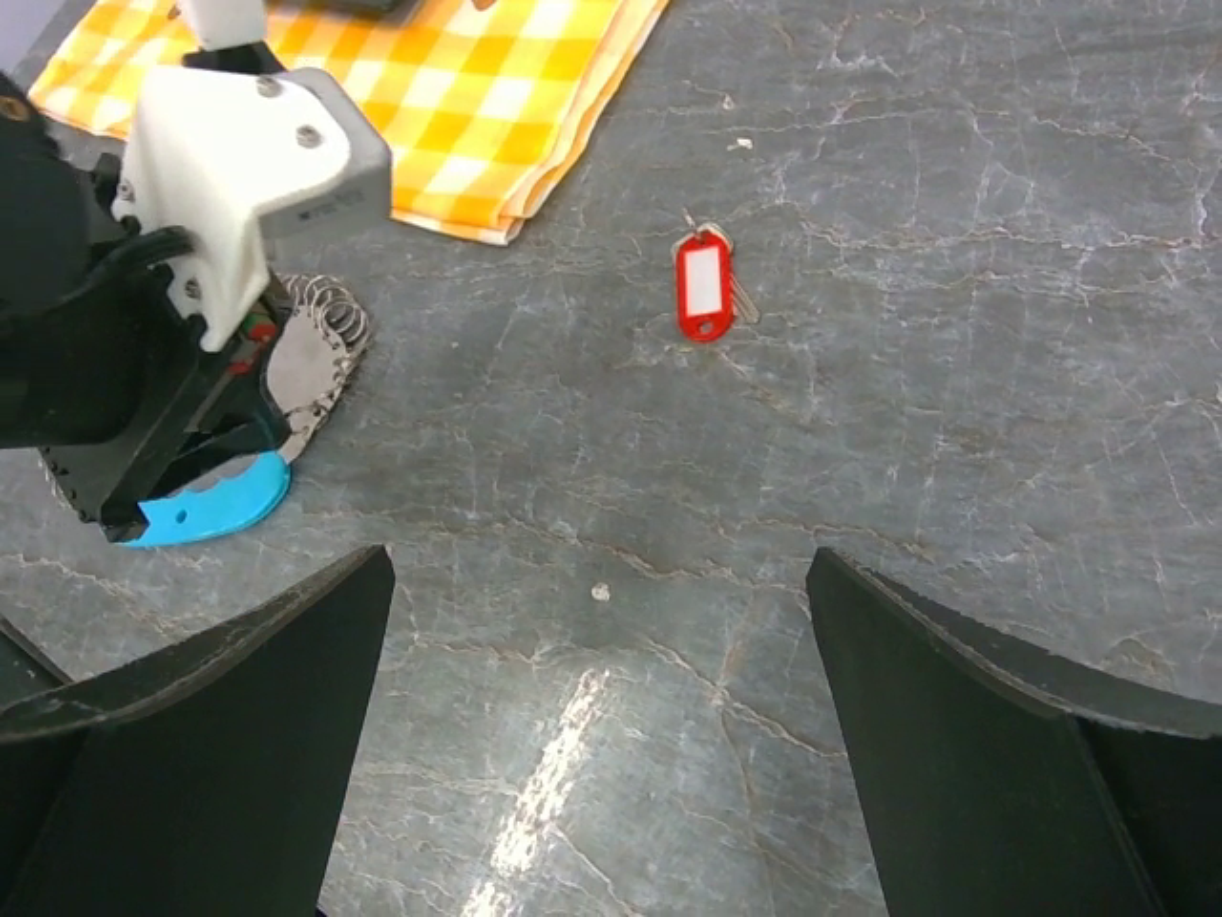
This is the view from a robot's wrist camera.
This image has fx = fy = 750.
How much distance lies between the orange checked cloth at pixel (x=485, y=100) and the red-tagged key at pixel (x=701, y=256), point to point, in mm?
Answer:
159 mm
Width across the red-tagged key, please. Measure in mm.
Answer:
22 mm
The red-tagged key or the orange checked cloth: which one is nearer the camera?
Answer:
the red-tagged key
